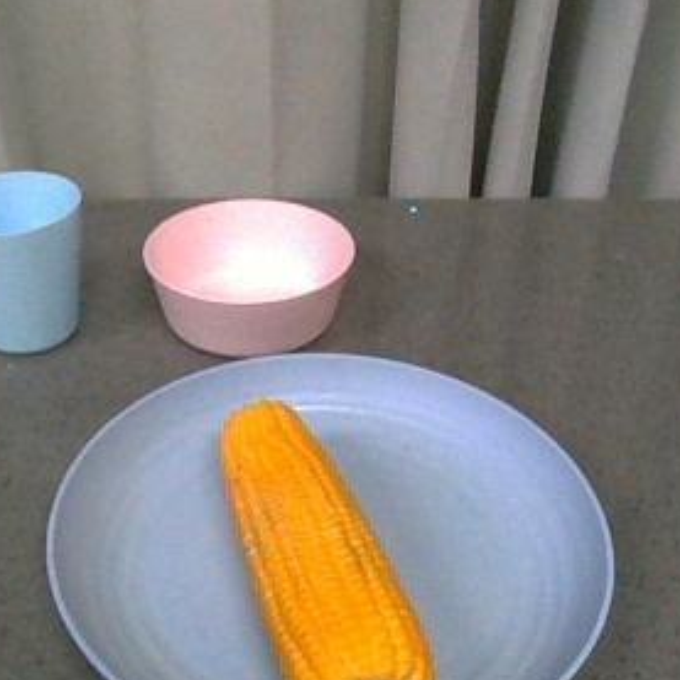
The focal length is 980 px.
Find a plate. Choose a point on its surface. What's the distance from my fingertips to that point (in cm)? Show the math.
Where the fingertips would meet: pixel (320, 572), depth ≈ 10.0 cm
Plate: pixel (484, 514), depth ≈ 43.2 cm
Ahead = object depth - fingertip depth = 43.2 - 10.0 = 33.2 cm
Right of the fingertips ≈ 9.9 cm
Down from the fingertips ≈ 4.9 cm
Straight-line distance = √(ahead² + right² + down²) = √(33.2² + 9.9² + 4.9²) = 35.0 cm
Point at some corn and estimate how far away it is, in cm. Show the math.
Position in the image: (337, 612)
Opposite edges: (256, 590), (382, 548)
Size in pixels = √((382 - 256)² + (590 - 548)²) = 133 px
Actual size ≈ 5.0 cm
Distance = focal length × actual size / size in pixels = 980 × 5.0 / 133 = 36.8 cm
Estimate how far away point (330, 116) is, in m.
0.709
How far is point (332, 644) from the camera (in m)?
0.332
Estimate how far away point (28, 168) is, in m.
0.719
